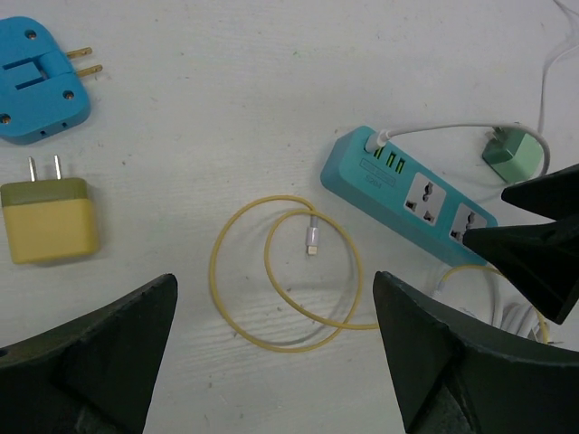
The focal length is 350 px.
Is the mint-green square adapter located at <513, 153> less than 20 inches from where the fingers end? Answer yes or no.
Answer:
Yes
